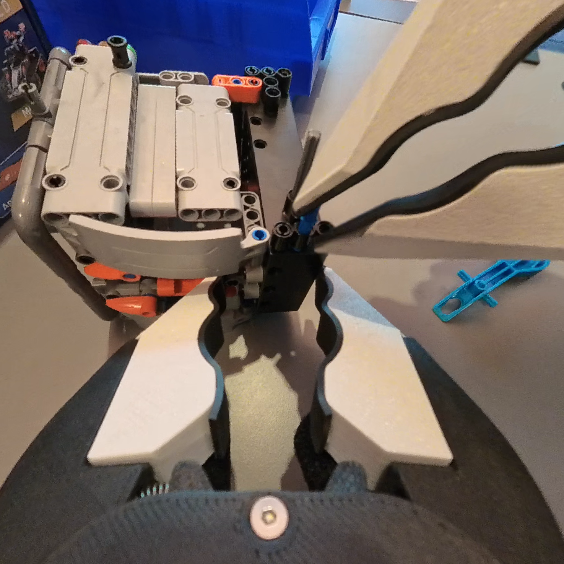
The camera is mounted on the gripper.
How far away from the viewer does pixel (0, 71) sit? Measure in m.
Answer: Looks like 0.172 m.
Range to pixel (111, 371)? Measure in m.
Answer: 0.078 m from the camera.
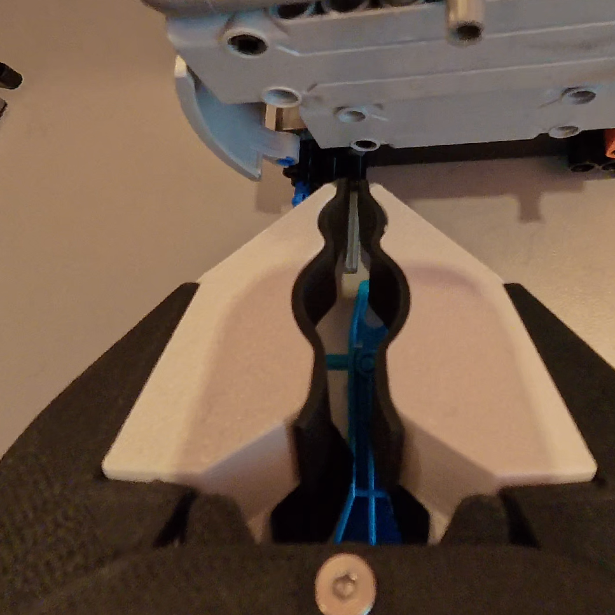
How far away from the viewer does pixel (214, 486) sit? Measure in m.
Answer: Looks like 0.068 m.
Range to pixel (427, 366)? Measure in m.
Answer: 0.079 m from the camera.
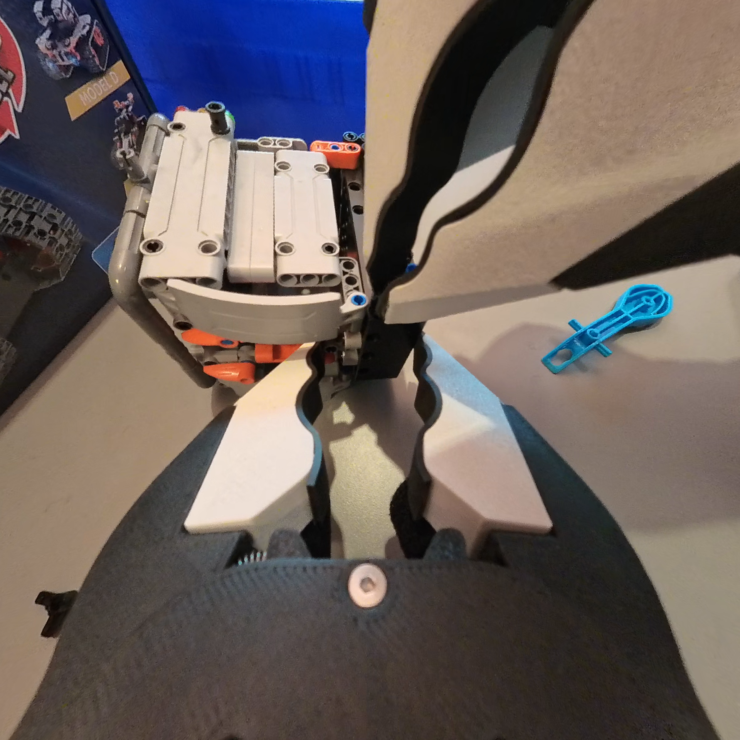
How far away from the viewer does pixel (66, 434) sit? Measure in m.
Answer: Looks like 0.169 m.
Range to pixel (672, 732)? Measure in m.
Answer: 0.039 m from the camera.
